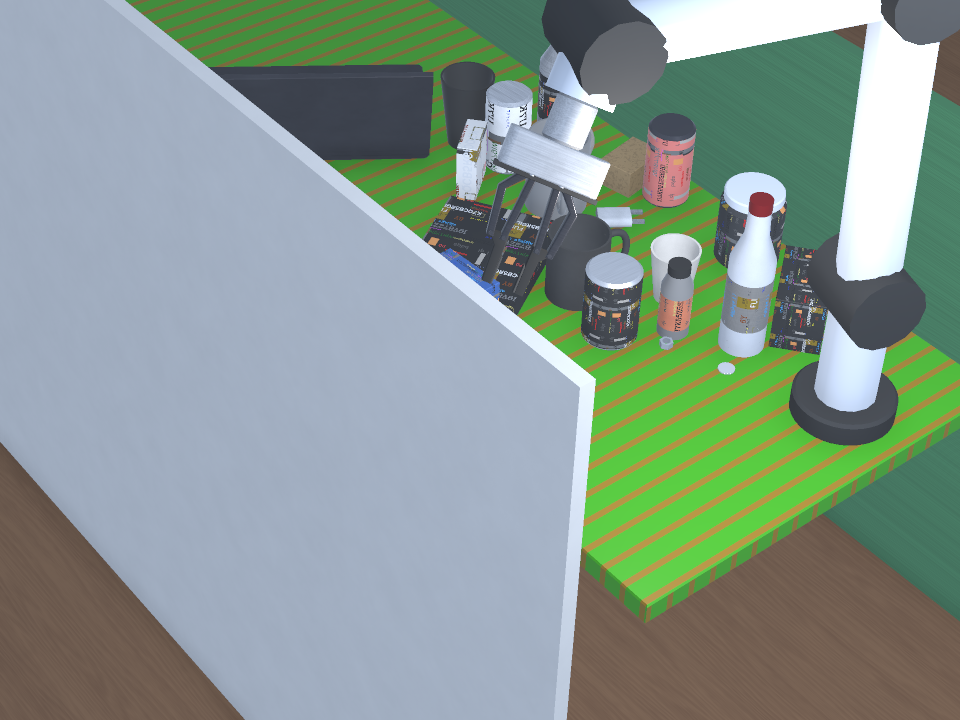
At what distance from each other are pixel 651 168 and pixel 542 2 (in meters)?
0.81

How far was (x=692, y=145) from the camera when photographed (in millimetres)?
2725

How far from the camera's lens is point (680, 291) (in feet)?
8.24

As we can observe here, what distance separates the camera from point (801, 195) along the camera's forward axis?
3110 mm

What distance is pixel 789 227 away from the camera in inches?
124.61

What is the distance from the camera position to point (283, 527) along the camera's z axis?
102.14 inches

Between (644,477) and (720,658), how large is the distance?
872 mm

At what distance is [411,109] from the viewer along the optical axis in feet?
8.96

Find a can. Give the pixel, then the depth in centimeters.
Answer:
(504, 112), 275.9 centimeters

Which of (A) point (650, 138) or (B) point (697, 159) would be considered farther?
(B) point (697, 159)

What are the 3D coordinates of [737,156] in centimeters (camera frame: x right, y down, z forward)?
(41.9, -33.1, 319.8)

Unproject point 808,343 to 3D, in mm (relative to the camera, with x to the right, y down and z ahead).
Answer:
(424, -21, 2538)

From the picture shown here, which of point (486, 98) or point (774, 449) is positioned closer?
point (774, 449)

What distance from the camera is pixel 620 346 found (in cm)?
253.7

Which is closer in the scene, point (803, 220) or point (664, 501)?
point (664, 501)

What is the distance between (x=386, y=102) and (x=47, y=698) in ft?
3.58

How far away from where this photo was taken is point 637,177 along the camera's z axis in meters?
2.79

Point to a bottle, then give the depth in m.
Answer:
(675, 299), 2.518 m

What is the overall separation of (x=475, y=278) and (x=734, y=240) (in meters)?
0.42
